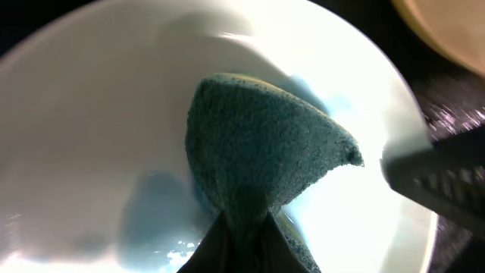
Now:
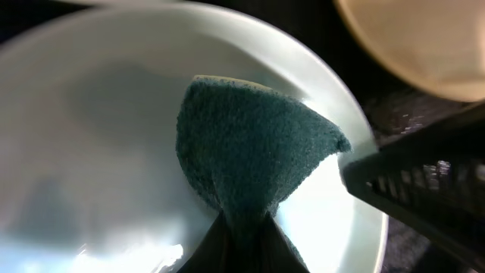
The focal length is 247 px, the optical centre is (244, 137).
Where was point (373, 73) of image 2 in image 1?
[413, 57]
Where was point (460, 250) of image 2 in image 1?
on the gripper
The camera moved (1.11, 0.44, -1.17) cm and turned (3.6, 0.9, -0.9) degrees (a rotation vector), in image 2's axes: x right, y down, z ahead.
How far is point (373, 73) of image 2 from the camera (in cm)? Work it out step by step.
Match in image 1: (413, 57)
Lens distortion: small
With the camera's turn undone = (413, 57) rotated by (-3.6, -0.9, 0.9) degrees = (406, 77)
Shift in x = 406 − 373 = 33 px
Pixels from centre = 406 − 244 = 162 px
Depth = (focal length × move right − pixels from centre × move ahead) ÷ shift = (247 × 1.11 − 162 × (-1.17)) ÷ 33 = (274.17 − (-189.54)) ÷ 33 = 463.71 ÷ 33 = 14.1 cm
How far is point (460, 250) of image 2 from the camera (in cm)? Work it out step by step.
Match in image 1: it moves with the camera, so can't triangulate
Estimated depth ≈ 8.5 cm
